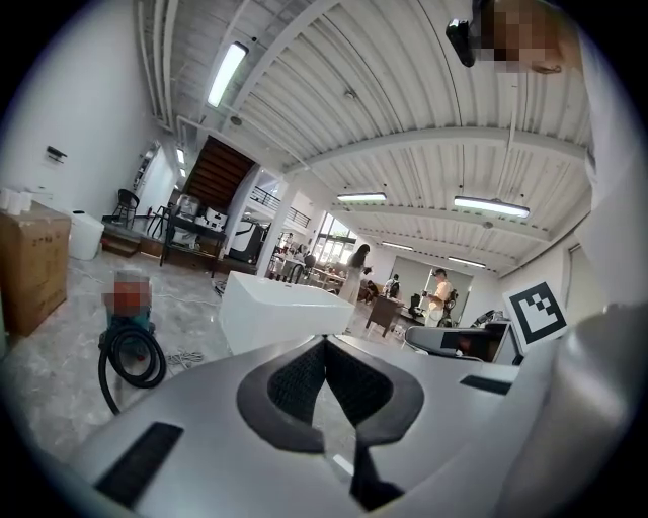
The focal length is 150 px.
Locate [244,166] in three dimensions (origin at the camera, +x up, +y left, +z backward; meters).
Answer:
(2.435, 1.978, -3.268)

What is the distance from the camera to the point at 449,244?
3.890 metres

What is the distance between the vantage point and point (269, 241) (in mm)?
3569

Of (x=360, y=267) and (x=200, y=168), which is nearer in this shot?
(x=360, y=267)

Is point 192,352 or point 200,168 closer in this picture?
point 192,352

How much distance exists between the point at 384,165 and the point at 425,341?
9.515 feet

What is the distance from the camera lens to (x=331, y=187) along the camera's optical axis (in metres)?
3.580

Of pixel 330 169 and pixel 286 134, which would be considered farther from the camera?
pixel 330 169

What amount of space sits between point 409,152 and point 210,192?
4951mm

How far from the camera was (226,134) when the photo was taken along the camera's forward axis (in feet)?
7.263

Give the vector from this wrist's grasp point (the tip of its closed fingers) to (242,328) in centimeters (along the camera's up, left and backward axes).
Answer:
(-44.9, 61.5, -92.4)

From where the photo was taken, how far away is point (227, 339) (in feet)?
3.847

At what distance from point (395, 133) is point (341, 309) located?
239.3 centimetres

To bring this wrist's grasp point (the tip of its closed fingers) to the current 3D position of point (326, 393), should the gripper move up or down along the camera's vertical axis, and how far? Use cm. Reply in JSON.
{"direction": "down", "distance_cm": 99.9}

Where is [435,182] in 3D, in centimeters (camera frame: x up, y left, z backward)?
(135.2, -191.5, -207.6)

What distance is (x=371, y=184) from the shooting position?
297.1cm

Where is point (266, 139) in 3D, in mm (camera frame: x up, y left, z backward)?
(2446, 1105, -2455)

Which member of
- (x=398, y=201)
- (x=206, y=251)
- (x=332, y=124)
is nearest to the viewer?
(x=332, y=124)

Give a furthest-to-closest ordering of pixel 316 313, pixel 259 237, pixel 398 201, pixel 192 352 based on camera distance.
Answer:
1. pixel 259 237
2. pixel 398 201
3. pixel 316 313
4. pixel 192 352

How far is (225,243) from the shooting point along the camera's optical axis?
3.139 metres

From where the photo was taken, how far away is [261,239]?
3.831m

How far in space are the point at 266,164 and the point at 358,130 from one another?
86.85 inches

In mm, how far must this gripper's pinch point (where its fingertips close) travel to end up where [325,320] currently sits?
1565

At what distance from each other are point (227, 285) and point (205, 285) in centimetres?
109.4

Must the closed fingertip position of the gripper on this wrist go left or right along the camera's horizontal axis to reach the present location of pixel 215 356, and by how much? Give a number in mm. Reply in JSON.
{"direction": "left", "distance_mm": 833}

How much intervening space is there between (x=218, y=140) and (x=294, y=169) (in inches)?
76.68

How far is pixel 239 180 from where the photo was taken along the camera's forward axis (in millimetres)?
3608
